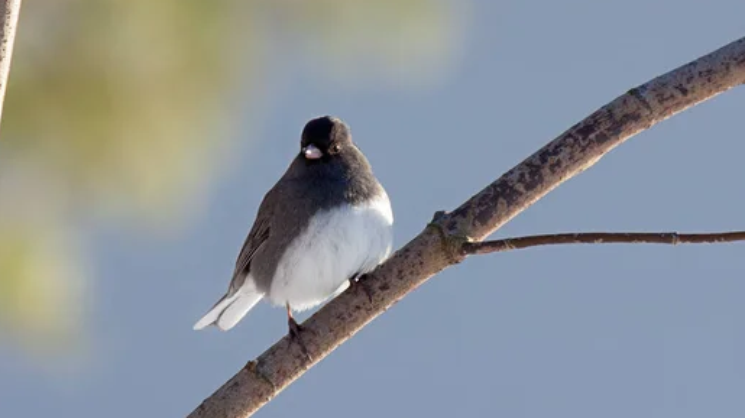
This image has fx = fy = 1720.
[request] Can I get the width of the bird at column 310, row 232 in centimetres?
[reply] 6
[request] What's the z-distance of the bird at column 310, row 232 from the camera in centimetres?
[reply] 82
